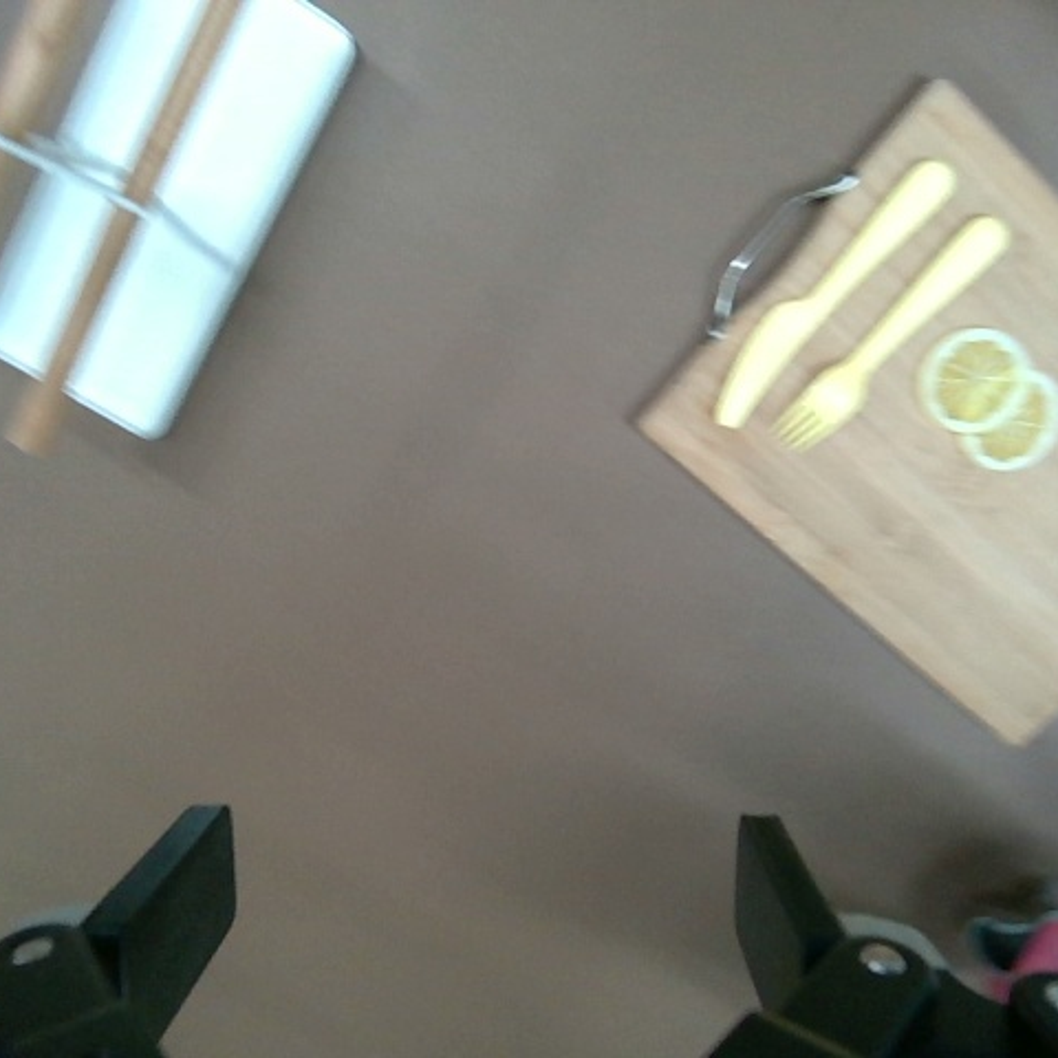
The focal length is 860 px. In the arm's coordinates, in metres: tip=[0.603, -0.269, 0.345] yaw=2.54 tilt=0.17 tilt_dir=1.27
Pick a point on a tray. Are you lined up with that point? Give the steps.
Tray: at (236, 212)
Going straight down, the gripper lands at: (491, 496)
Offset right in the picture ≈ -0.128 m
Offset up in the picture ≈ 0.160 m
Picture right, in the arm's axes = (cos(yaw), sin(yaw)) = (cos(2.54), sin(2.54)) = (-0.824, 0.566)
Picture up, in the arm's axes = (-sin(yaw), cos(yaw)) = (-0.566, -0.824)
Move = offset right × picture right + offset up × picture up = -0.128 × (-0.824, 0.566) + 0.160 × (-0.566, -0.824) = (0.015, -0.204) m
Target = tip + move = (0.603, -0.269) + (0.015, -0.204) = (0.618, -0.473) m
Distance to move = √(0.015² + (-0.204)²) = 0.205 m
Lined up (within 0.02 m)? 0.205 ≥ 0.02, so no
